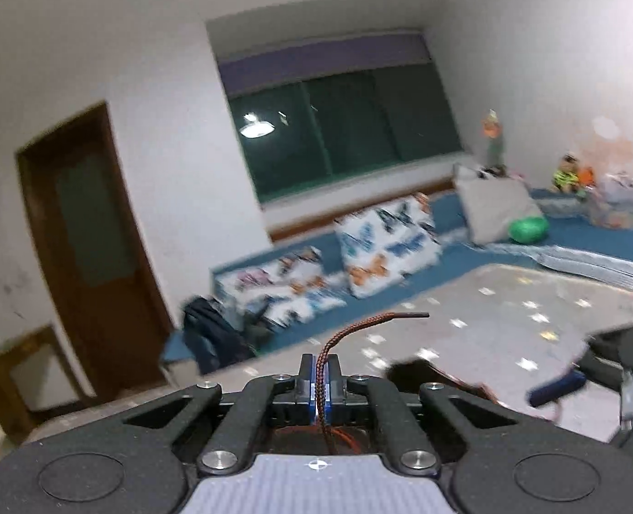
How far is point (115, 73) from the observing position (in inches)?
69.84

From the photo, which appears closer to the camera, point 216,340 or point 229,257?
point 216,340

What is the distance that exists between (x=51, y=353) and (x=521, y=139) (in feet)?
12.777

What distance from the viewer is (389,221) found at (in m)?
1.975

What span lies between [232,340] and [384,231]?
43.34 inches

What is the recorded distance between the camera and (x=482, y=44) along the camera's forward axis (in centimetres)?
208.7

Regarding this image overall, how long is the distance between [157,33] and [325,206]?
1.878 m

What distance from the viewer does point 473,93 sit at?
2488mm

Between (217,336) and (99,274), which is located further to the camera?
(99,274)

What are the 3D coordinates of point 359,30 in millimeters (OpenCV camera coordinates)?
(391, -2105, 2616)

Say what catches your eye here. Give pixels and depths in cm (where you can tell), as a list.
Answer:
- plain grey pillow (493, 207): 201.4 cm
- dark wide window (344, 131)
- brown lace (365, 323)
- blue cushioned corner seat (475, 256): 182.4 cm

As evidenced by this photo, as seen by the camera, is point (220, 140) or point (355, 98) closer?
point (220, 140)

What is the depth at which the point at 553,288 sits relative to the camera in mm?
507

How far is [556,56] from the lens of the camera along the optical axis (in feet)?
4.885

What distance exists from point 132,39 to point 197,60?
0.553 meters

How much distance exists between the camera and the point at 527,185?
89.89 inches

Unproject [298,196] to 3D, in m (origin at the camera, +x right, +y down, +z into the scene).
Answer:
(-0.145, -0.480, 2.665)

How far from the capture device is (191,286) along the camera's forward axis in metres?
2.055
